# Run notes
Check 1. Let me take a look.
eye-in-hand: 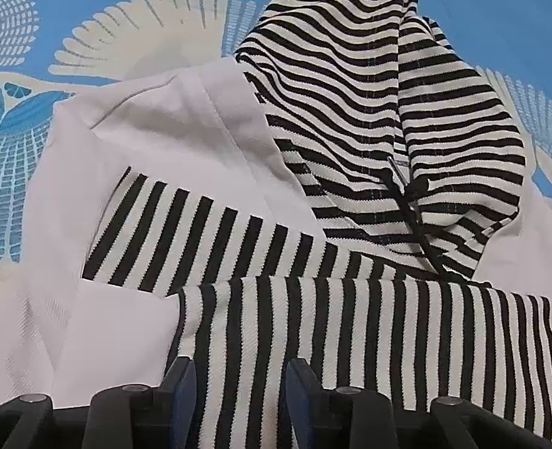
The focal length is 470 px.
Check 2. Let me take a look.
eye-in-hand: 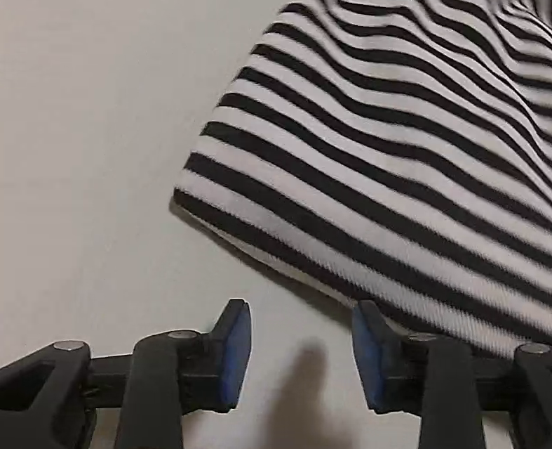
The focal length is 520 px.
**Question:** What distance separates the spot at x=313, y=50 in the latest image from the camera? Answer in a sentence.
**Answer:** The image puts the spot at x=313, y=50 in the latest image at a depth of 205 millimetres.

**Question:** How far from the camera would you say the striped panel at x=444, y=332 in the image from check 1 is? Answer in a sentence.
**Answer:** The striped panel at x=444, y=332 in the image from check 1 lies at roughly 255 millimetres from the camera.

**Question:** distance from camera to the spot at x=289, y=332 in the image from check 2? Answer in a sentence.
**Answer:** Seen from the camera, the spot at x=289, y=332 in the image from check 2 lies at a depth of 173 millimetres.

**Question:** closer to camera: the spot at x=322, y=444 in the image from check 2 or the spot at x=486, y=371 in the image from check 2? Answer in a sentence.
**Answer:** The nearer to the camera, of the spot at x=322, y=444 in the image from check 2 and the spot at x=486, y=371 in the image from check 2, is the spot at x=486, y=371 in the image from check 2.

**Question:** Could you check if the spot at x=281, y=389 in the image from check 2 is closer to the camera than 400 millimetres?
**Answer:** yes

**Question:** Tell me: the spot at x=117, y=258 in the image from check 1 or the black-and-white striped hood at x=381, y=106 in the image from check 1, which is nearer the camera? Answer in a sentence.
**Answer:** Comparing the spot at x=117, y=258 in the image from check 1 and the black-and-white striped hood at x=381, y=106 in the image from check 1, the smaller distance from the camera belongs to the spot at x=117, y=258 in the image from check 1.

